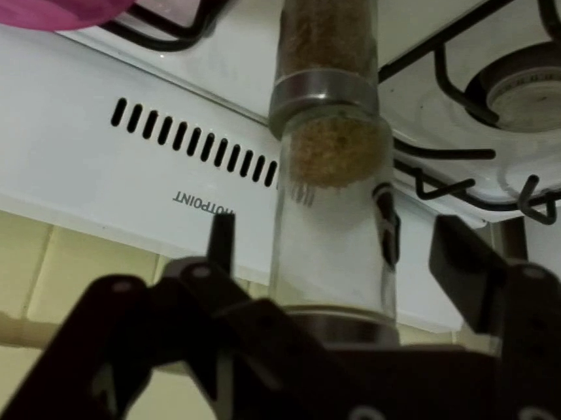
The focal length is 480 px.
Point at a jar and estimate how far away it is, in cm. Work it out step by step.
Location: (334, 234)
Endpoints: (281, 147), (393, 147)
Apparent size = 393 - 281 = 112 px
Real size ≈ 4.1 cm
Distance from the camera = focal length · real size / apparent size = 480 · 4.1 / 112 = 17.6 cm
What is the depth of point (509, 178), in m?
0.397
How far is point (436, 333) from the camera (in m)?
0.486
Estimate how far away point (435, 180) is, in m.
0.400
